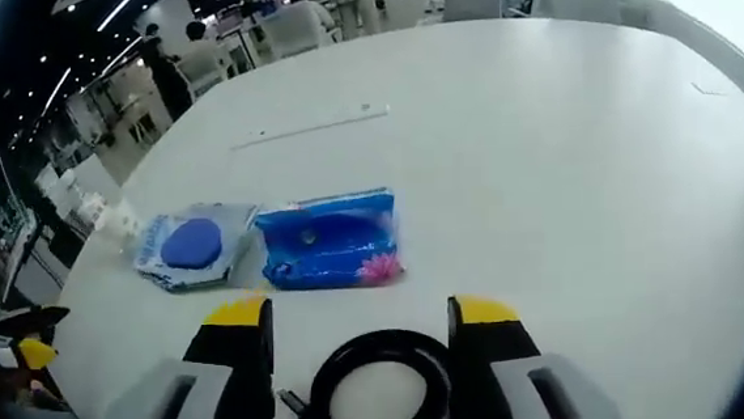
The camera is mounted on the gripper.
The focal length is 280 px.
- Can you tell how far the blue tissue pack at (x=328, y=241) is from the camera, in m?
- About 0.239 m.
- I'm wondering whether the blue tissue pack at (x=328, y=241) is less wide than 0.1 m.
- Yes.
